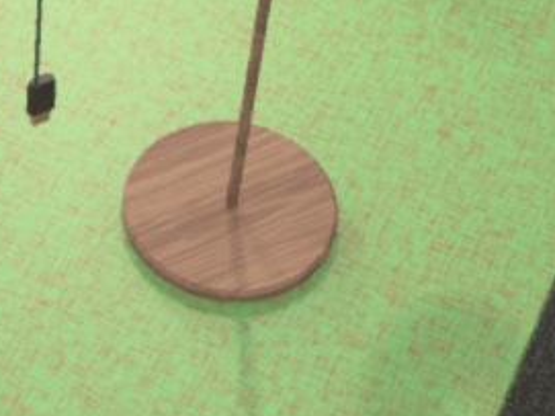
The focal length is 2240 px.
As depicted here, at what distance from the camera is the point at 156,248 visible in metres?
1.548

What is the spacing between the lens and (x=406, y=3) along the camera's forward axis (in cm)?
172.7

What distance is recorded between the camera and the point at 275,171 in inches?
62.97

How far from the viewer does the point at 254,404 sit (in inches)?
59.05

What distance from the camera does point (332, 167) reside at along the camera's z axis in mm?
1625

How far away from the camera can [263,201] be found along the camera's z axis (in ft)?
5.191
